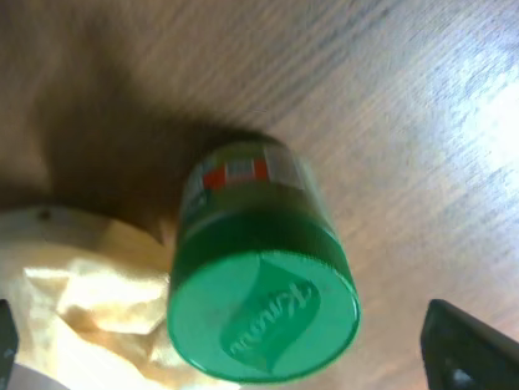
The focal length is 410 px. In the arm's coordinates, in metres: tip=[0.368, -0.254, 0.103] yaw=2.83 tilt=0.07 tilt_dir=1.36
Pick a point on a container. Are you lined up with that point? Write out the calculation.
Container: pixel (264, 303)
Going straight down, the gripper lands at: (222, 223)
Gap right in the picture: about 0.014 m
Gap up in the picture: about -0.023 m
Picture right, in the arm's axes = (cos(yaw), sin(yaw)) = (cos(2.83), sin(2.83)) = (-0.952, 0.307)
Picture up, in the arm's axes = (-sin(yaw), cos(yaw)) = (-0.307, -0.952)
Move = gap right * picture right + gap up * picture up = 0.014 * (-0.952, 0.307) + (-0.023) * (-0.307, -0.952) = (-0.006, 0.026) m
Target = tip + move = (0.368, -0.254) + (-0.006, 0.026) = (0.362, -0.228) m
Distance to move = sqrt((-0.006)^2 + 0.026^2) = 0.027 m
Lined up (within 0.02 m)? 0.027 >= 0.02, so no
